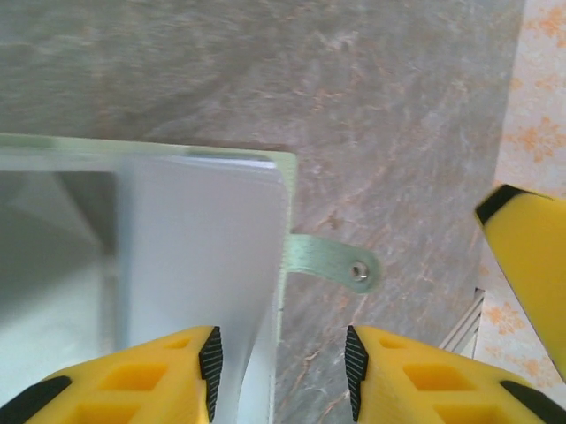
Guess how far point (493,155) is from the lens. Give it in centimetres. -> 43.3 centimetres from the camera.
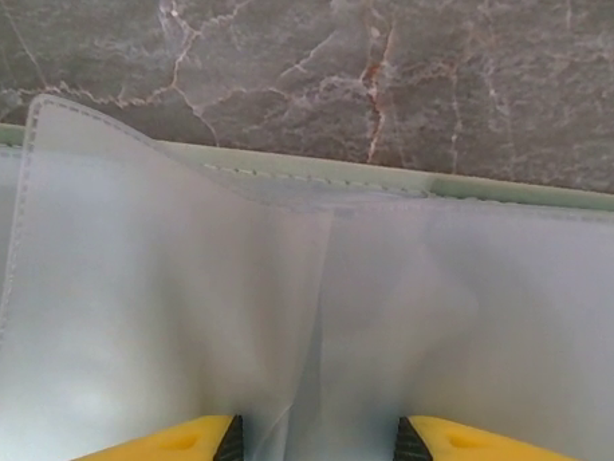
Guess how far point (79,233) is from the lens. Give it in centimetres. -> 9.0 centimetres from the camera.
